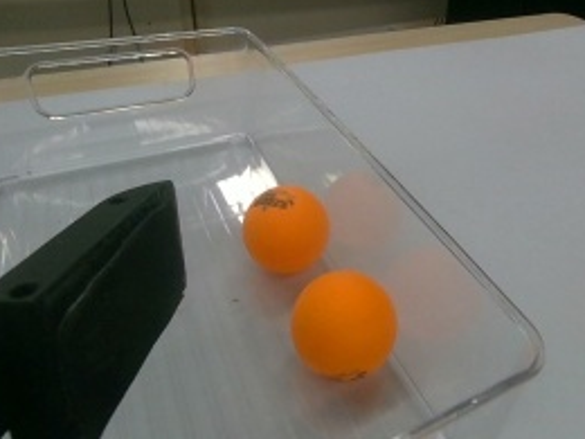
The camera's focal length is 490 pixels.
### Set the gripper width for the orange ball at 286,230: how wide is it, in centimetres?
3.7 centimetres

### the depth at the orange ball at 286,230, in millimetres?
207 millimetres

